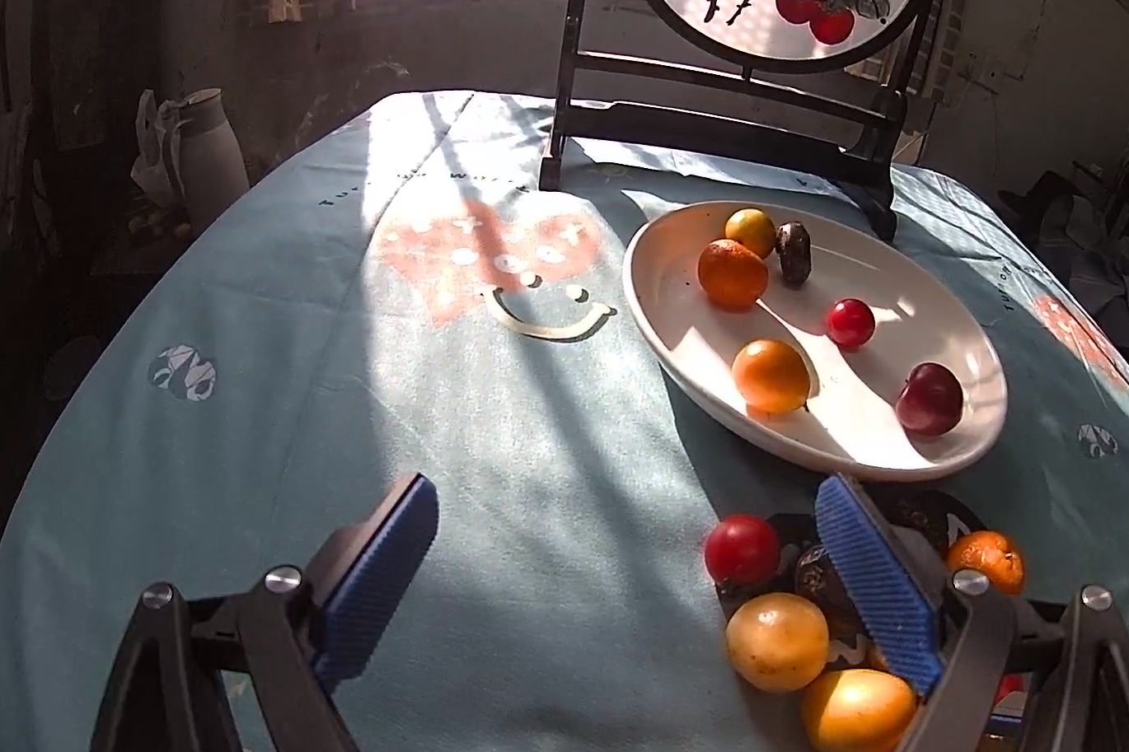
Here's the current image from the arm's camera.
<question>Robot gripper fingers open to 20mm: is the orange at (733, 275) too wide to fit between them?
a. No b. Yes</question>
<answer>b</answer>
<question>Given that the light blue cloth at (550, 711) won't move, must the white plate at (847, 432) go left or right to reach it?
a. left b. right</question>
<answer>a</answer>
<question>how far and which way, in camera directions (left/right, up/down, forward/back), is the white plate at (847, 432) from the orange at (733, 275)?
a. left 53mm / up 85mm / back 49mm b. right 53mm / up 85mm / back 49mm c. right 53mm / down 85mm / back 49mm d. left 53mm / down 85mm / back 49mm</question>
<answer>c</answer>
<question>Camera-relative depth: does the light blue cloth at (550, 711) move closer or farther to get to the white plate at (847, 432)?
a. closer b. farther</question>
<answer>b</answer>
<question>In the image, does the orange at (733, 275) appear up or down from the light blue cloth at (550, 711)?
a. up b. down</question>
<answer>a</answer>
